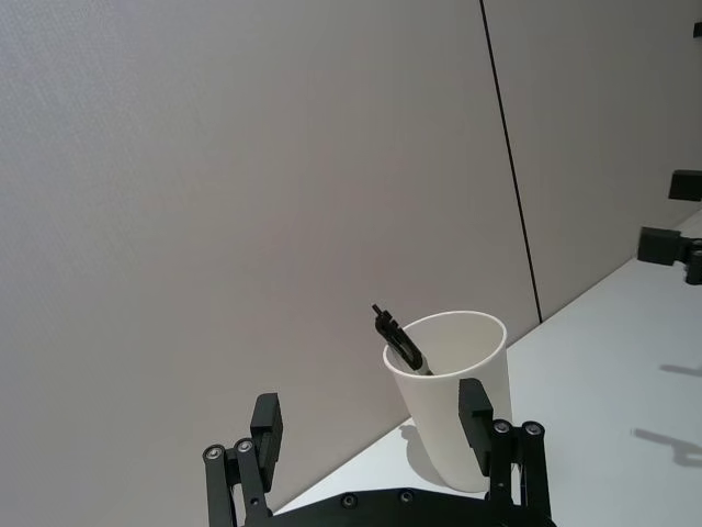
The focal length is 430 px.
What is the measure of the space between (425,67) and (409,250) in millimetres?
160

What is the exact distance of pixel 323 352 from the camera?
13.93 inches

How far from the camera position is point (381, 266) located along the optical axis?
37.3 centimetres

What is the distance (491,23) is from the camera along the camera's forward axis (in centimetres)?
40.4

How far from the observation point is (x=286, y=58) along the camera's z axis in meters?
0.312

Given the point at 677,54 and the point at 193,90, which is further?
the point at 677,54

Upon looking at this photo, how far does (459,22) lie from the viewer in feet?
1.266

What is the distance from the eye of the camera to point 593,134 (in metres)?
0.498

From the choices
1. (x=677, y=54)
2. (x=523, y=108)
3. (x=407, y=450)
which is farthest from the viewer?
(x=677, y=54)

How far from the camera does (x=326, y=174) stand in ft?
1.109

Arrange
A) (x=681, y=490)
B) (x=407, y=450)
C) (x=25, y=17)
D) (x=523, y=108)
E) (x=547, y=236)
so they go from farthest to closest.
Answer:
(x=547, y=236) → (x=523, y=108) → (x=407, y=450) → (x=681, y=490) → (x=25, y=17)

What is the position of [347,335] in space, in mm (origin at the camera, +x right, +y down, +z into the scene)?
(-5, 66, 364)

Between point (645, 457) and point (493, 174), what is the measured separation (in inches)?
10.46

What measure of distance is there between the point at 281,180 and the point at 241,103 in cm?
5.9

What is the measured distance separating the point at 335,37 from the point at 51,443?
1.107ft

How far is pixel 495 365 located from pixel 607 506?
0.389ft

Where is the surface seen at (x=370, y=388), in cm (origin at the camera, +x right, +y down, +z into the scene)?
(1.5, 11.5, 38.1)

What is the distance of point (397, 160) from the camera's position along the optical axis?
1.215ft

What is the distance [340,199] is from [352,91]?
0.281 feet

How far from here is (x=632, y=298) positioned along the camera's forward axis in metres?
0.487

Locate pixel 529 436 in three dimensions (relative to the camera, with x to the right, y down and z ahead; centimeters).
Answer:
(6.0, 6.1, 14.7)

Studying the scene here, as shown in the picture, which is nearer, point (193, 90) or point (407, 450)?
point (193, 90)

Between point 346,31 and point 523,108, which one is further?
point 523,108
